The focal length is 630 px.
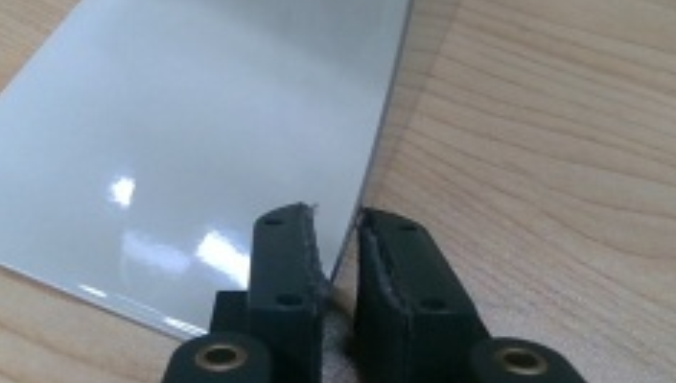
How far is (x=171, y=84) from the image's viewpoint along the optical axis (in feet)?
0.463

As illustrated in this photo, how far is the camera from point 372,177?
131 mm

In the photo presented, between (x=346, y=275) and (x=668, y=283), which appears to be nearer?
(x=346, y=275)

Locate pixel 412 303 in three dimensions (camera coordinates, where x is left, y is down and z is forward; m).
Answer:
(-0.009, 0.013, 0.075)

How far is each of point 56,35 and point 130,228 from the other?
0.060 meters

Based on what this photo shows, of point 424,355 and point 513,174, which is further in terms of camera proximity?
point 513,174

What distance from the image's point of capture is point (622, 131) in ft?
0.469

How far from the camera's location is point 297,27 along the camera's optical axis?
0.155 metres

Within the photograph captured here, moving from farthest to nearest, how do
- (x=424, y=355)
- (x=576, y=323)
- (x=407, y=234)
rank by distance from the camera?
1. (x=576, y=323)
2. (x=407, y=234)
3. (x=424, y=355)

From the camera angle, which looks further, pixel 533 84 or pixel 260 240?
pixel 533 84

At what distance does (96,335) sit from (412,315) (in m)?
0.063

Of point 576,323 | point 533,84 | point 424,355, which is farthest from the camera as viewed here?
point 533,84

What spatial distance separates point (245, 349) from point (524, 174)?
0.084 metres

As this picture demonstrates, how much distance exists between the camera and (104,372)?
0.103 metres

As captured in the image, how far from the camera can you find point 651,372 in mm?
111

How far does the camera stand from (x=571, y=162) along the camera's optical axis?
0.137 meters

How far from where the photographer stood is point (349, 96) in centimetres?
14.3

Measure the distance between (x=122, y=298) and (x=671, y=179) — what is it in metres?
0.114

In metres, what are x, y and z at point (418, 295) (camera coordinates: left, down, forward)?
(-0.010, 0.013, 0.077)

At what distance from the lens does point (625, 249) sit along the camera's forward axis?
0.412 feet

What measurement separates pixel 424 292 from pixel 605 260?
0.202 ft

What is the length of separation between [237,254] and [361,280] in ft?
0.111

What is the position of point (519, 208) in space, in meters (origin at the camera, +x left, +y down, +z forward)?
(-0.036, 0.004, 0.129)
